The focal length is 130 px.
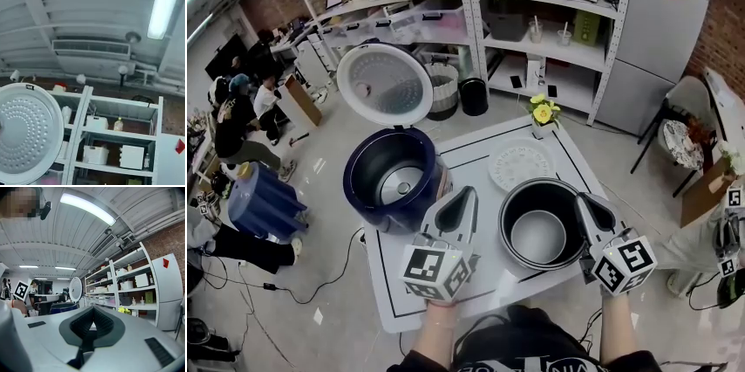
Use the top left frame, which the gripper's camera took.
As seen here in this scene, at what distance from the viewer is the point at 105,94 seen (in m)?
2.304

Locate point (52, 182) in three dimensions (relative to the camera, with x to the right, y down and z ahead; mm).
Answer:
(-501, 912, 1185)

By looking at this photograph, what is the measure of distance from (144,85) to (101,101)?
0.921 meters

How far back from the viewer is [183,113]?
1804 millimetres

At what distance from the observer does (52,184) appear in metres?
1.179

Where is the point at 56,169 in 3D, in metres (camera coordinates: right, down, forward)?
(-0.472, 0.846, 1.345)

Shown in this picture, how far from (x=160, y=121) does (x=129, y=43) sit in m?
1.279

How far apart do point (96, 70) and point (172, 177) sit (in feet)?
6.486

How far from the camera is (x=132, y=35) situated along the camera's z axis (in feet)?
4.573

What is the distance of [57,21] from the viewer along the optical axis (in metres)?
2.002

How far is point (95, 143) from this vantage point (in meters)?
1.877

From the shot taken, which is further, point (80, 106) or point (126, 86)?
point (126, 86)

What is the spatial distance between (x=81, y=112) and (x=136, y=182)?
3.520 ft

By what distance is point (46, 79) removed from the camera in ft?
9.089

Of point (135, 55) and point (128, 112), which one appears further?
point (135, 55)

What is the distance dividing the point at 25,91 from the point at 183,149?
59.78 inches

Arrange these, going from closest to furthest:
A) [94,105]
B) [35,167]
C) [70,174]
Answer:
[35,167] < [70,174] < [94,105]

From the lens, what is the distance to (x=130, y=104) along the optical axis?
1.472 metres

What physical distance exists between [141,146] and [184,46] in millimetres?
1678

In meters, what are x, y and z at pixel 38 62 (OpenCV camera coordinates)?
(-1.242, -0.699, 3.069)

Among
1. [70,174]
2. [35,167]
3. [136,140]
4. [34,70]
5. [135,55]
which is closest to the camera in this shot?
[35,167]

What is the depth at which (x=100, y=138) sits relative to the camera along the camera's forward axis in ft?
5.985
